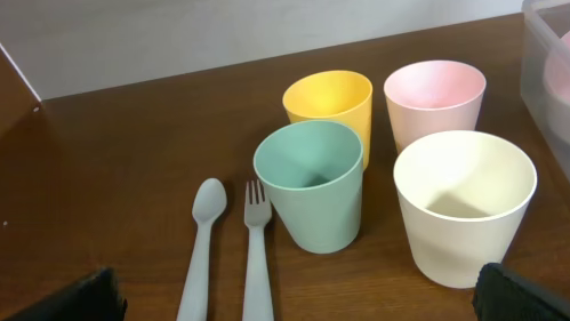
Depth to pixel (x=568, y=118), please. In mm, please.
262
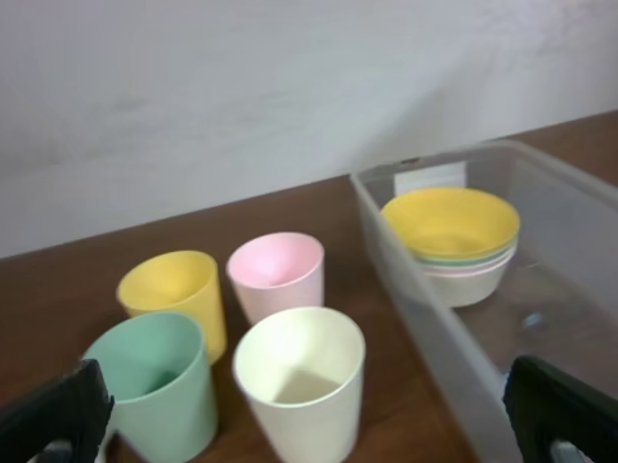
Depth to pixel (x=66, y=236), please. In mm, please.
599
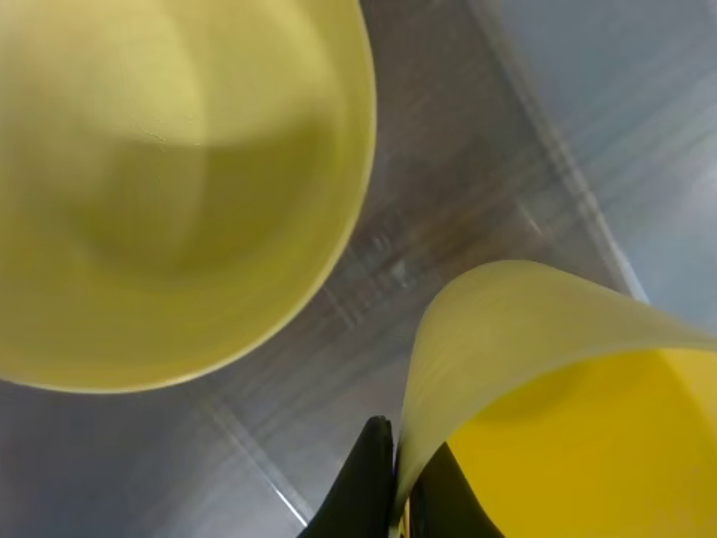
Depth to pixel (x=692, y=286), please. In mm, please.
175
